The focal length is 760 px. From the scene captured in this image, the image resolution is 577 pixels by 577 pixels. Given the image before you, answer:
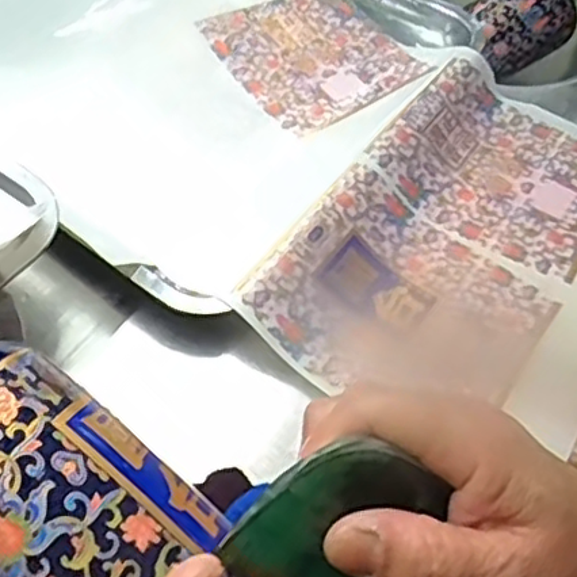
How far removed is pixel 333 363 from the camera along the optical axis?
1.367 feet

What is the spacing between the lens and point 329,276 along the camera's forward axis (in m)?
0.438

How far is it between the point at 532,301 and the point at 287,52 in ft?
0.840

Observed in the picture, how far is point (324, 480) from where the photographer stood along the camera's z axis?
0.249m

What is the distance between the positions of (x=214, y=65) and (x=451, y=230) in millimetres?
210

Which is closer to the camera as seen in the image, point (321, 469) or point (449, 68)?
point (321, 469)

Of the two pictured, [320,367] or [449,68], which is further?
[449,68]

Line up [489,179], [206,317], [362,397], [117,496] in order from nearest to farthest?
[117,496]
[362,397]
[206,317]
[489,179]

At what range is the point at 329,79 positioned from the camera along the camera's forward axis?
0.546m

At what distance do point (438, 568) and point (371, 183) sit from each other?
10.65 inches

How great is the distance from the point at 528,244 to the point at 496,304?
0.175 feet

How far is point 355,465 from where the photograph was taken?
0.826 ft

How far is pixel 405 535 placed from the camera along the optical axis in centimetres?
24.8

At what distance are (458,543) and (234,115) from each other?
1.136 feet

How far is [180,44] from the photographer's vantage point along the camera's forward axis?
1.803 ft

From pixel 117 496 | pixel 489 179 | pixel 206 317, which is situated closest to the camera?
pixel 117 496

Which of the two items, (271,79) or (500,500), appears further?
(271,79)

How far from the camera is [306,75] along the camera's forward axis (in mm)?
547

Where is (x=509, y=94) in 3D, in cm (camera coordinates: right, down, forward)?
(16.1, -14.2, 55.7)

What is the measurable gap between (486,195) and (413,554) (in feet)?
0.996

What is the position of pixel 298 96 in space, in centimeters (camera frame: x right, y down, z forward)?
(0.8, -13.7, 53.4)

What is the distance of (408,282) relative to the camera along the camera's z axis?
456 mm

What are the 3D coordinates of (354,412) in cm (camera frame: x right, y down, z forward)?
(2.1, 3.9, 25.6)
